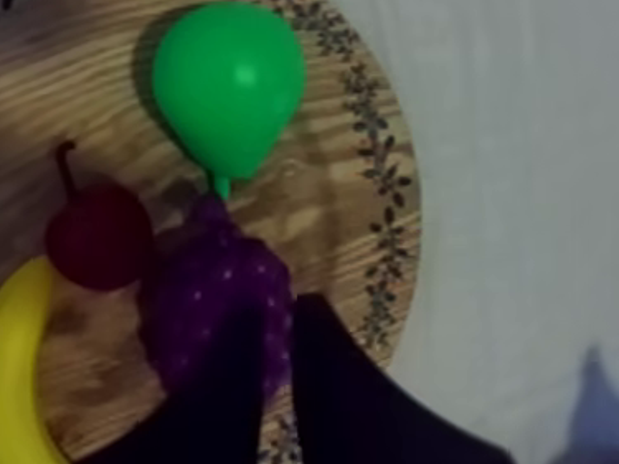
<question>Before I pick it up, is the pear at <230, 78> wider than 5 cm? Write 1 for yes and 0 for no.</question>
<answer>1</answer>
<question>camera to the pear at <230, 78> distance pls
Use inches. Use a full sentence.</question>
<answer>In this image, the depth of the pear at <230, 78> is roughly 10.8 in.</answer>
